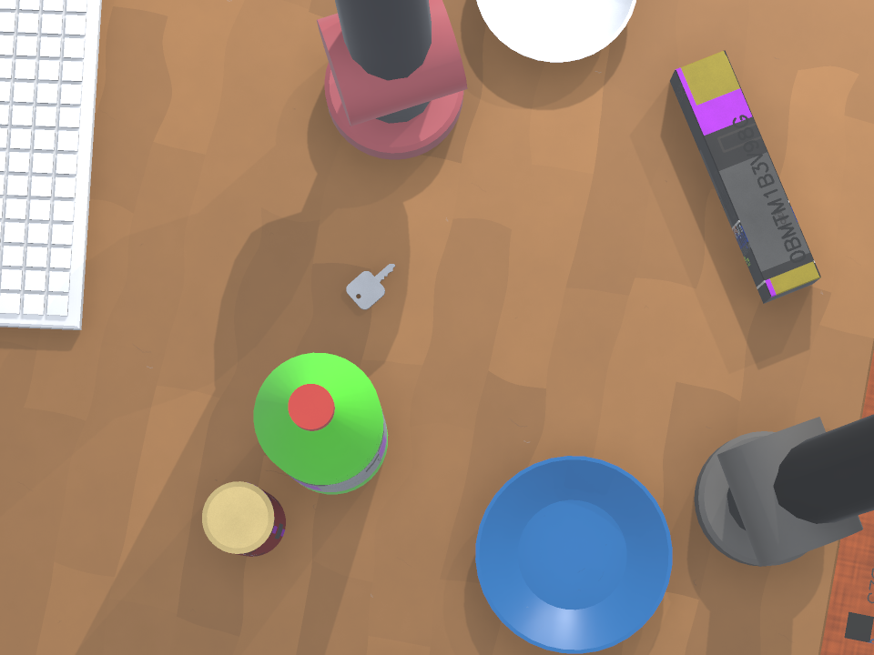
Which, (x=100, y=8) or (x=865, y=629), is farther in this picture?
(x=865, y=629)

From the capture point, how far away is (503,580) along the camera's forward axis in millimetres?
1713

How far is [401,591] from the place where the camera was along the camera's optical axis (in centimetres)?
172.5

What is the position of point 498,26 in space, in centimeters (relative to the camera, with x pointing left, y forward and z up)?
(-4.9, 175.8, 24.2)

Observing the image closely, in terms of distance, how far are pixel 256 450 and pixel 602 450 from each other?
10.82 inches

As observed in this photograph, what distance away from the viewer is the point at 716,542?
169.8cm

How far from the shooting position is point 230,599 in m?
1.724

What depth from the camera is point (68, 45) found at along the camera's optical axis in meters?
1.760

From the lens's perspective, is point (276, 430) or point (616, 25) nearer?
point (276, 430)

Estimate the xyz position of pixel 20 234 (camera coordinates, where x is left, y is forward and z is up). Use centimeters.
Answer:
(33.1, 174.2, 7.4)

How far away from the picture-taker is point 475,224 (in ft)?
5.775

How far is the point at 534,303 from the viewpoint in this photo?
1752mm

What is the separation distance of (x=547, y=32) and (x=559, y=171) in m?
0.114

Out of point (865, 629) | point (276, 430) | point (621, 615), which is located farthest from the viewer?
point (865, 629)

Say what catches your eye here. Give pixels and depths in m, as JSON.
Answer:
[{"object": "box", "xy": [744, 176], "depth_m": 1.724}, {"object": "key", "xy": [368, 287], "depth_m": 1.750}]

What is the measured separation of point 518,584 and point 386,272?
269 mm

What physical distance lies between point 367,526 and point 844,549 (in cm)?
86.3

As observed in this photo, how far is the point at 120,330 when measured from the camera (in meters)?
1.749
